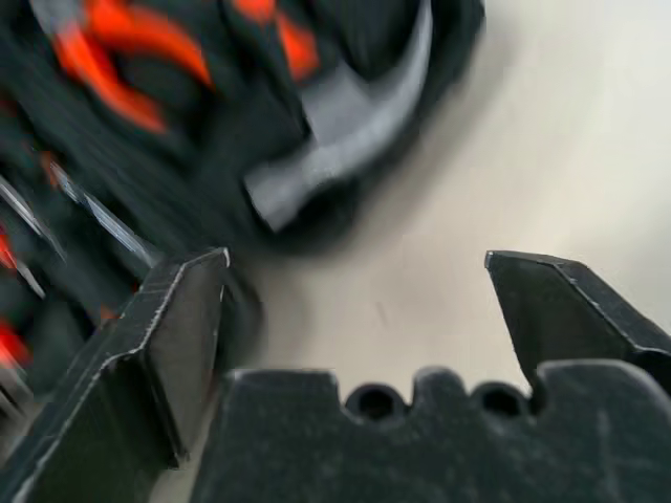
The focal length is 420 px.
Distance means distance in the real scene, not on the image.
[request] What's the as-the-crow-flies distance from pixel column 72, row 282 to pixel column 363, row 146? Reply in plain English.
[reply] About 5.6 in.
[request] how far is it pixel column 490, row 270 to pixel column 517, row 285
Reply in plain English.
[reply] They're about 0.5 in apart.
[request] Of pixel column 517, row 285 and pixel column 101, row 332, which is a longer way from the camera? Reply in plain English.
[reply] Pixel column 517, row 285 is more distant.
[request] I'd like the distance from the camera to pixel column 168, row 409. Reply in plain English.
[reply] Pixel column 168, row 409 sits about 2.5 in away.
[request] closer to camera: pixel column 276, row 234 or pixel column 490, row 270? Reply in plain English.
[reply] pixel column 490, row 270
